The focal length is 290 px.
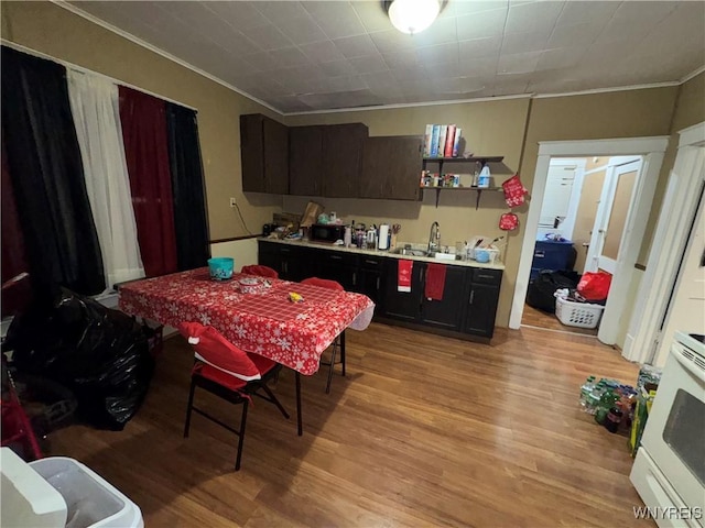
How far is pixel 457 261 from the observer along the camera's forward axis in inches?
121

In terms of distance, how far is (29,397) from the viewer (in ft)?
5.78

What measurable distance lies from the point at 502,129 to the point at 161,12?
3215mm

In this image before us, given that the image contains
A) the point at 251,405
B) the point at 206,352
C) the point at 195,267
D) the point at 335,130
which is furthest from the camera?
the point at 335,130

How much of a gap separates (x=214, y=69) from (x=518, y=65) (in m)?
2.80

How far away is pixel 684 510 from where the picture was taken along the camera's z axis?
3.99ft

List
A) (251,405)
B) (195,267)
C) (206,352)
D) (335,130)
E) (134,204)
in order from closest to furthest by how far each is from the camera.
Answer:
(206,352) → (251,405) → (134,204) → (195,267) → (335,130)

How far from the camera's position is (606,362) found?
284 centimetres

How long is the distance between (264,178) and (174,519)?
3126 millimetres

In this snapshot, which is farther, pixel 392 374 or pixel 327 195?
pixel 327 195

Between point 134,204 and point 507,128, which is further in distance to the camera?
point 507,128

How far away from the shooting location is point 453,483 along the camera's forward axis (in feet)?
5.13

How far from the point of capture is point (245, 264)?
12.2ft

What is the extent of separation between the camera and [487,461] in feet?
5.58

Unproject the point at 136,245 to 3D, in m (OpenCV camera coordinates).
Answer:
(-1.88, -0.16, 2.50)

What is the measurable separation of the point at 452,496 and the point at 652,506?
37.3 inches

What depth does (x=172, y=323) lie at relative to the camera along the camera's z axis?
6.21 ft

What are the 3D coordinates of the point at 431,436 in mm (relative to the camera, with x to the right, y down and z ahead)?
(513, 1122, 1873)

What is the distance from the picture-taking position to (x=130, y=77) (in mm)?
2328

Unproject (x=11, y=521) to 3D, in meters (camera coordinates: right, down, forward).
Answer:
(-0.87, 0.66, 0.74)

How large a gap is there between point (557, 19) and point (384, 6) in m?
1.11

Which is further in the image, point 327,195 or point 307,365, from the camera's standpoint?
point 327,195

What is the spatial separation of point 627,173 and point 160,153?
517 centimetres
